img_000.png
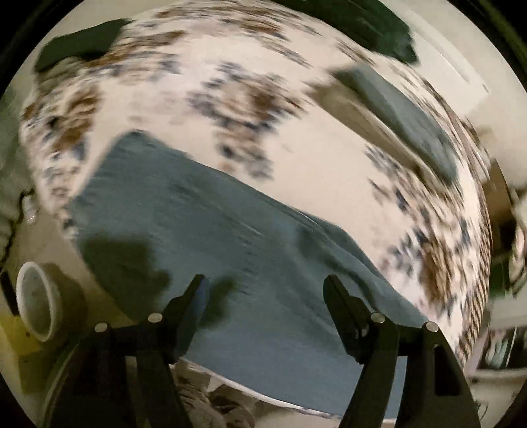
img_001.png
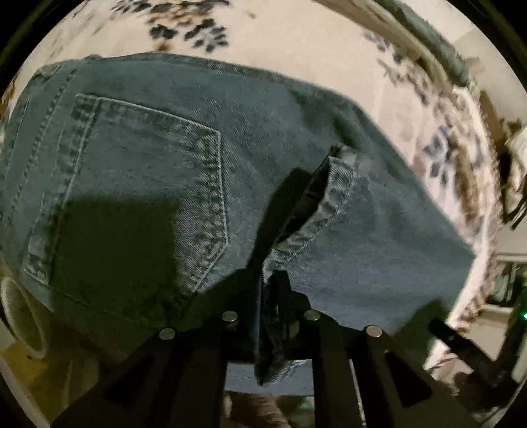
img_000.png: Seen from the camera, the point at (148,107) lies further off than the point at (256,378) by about 3 inches.
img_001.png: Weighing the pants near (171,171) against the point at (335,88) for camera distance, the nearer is the pants near (171,171).
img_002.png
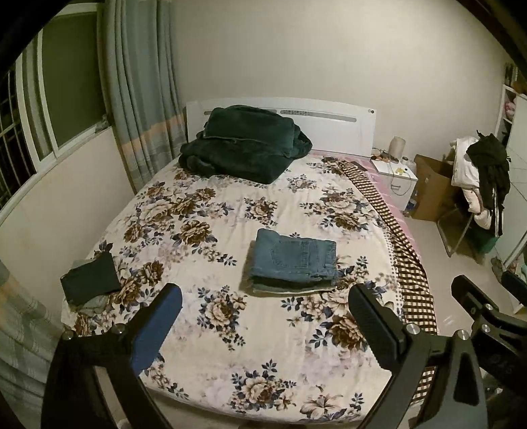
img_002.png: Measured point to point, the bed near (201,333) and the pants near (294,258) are 17 inches apart.
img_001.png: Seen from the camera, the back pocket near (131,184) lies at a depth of 4 inches.
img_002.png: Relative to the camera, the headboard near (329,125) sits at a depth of 66 inches.
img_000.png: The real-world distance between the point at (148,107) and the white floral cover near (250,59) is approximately 10 inches.
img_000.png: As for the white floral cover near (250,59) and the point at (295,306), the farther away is the white floral cover near (250,59).
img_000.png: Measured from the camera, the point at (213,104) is 11 inches away.
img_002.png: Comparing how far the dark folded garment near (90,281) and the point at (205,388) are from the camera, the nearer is the point at (205,388).
